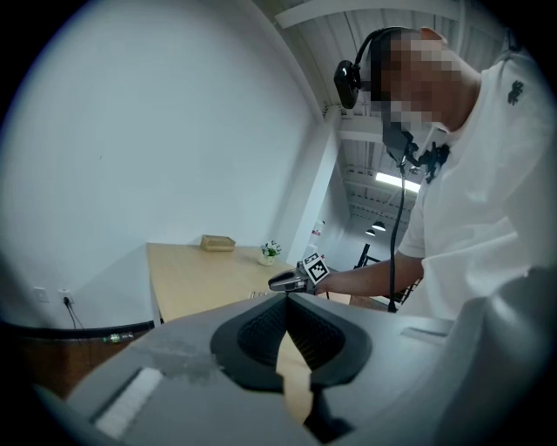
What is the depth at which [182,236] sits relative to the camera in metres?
0.75

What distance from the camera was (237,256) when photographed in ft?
3.09

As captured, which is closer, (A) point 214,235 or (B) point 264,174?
(A) point 214,235

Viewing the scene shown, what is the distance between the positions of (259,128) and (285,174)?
1.836 ft

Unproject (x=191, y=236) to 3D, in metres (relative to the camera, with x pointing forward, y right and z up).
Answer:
(0.810, -0.621, -0.085)

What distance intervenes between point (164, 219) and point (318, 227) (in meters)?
2.14

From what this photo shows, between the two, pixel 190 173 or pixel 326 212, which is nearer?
pixel 190 173

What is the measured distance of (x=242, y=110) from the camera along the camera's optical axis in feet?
2.55

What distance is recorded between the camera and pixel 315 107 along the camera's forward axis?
1.31m

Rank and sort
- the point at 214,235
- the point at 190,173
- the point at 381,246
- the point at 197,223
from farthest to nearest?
the point at 381,246 → the point at 214,235 → the point at 197,223 → the point at 190,173

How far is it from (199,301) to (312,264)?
42.6 centimetres

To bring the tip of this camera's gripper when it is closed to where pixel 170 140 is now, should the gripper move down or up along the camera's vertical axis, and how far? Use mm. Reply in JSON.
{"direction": "up", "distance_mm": 512}

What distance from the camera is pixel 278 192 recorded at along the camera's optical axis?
4.646 feet

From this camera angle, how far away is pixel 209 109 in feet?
2.00

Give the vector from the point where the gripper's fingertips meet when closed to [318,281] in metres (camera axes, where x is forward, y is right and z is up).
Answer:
(0.293, 0.111, -0.135)

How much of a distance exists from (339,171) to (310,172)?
5.246 ft

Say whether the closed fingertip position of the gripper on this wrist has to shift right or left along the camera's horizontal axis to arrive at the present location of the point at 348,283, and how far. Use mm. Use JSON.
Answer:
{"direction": "right", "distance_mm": 215}

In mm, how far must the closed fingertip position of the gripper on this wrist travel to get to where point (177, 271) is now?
643

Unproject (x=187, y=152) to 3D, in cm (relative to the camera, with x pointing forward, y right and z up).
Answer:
(62.7, -55.5, 42.2)

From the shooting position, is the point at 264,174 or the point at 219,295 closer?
the point at 219,295

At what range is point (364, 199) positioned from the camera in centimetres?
370.4

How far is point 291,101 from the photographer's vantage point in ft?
3.58

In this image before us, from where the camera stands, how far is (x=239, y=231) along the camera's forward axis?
1151 millimetres

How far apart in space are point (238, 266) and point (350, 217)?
168.05 inches

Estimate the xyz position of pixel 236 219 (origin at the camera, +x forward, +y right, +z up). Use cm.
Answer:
(108.1, -38.3, 4.4)

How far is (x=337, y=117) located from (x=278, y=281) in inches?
85.79

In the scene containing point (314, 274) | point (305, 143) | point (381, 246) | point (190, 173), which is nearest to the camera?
point (314, 274)
